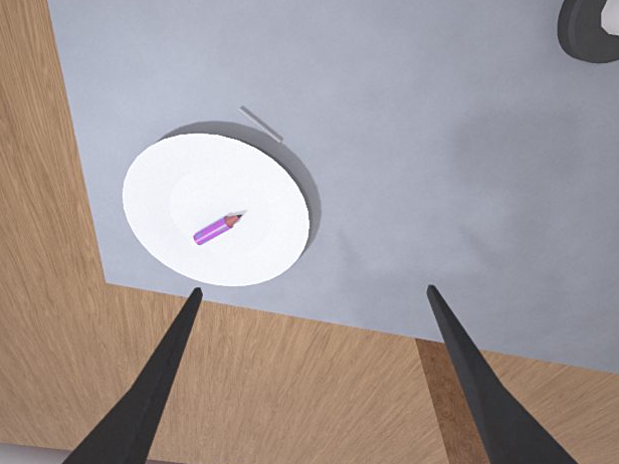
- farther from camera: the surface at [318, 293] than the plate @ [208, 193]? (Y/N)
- Y
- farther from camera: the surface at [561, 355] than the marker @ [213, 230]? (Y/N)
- Y
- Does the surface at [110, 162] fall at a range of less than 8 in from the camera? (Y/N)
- N
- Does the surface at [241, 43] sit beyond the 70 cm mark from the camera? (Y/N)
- N
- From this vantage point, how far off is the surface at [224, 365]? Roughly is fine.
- 244 cm
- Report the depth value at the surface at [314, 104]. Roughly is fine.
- 34 cm
